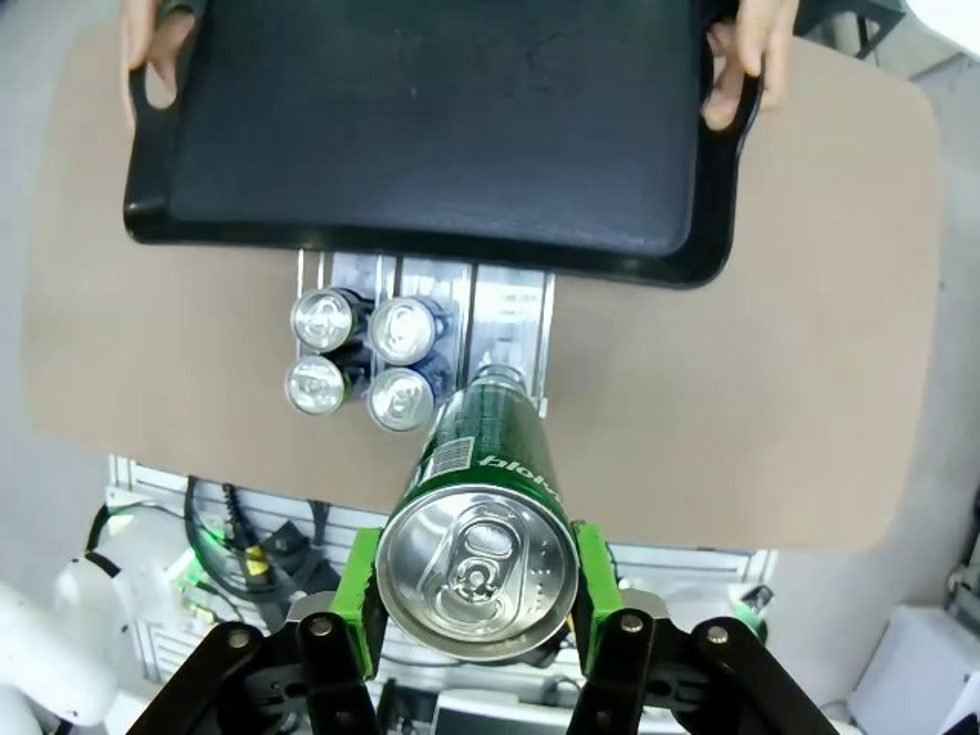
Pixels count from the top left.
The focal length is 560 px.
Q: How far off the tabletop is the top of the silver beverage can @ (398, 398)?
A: approx. 0.14 metres
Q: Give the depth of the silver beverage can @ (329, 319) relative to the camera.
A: approx. 0.43 metres
